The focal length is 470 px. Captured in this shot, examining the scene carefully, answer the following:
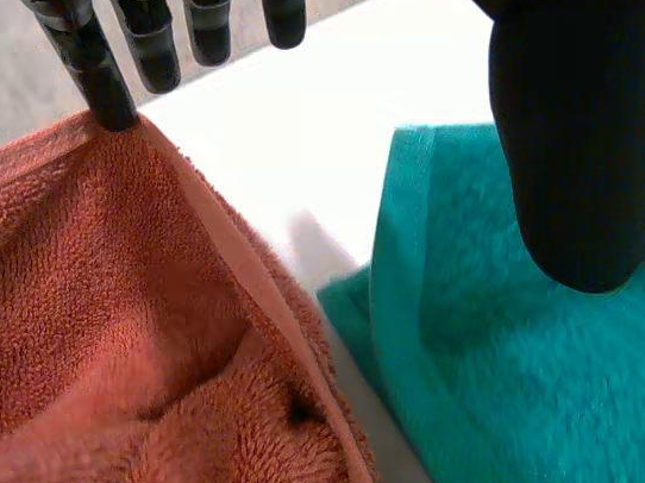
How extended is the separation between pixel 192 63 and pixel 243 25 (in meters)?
0.079

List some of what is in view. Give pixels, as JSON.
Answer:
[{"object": "orange towel", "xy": [75, 332]}]

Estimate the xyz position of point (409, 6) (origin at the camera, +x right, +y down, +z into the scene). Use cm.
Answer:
(9.6, -25.9, 50.8)

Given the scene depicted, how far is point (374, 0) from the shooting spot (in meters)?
0.587

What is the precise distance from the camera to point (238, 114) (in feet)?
1.419

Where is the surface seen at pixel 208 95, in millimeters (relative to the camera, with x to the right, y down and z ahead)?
(-126, -162, 509)

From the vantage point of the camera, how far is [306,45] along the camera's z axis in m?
0.529

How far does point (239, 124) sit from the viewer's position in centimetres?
41.3

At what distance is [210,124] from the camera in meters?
0.438

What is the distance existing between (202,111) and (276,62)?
0.356ft

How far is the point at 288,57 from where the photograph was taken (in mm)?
516

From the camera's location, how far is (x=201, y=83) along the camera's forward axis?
1.808ft

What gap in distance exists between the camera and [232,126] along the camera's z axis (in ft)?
1.355
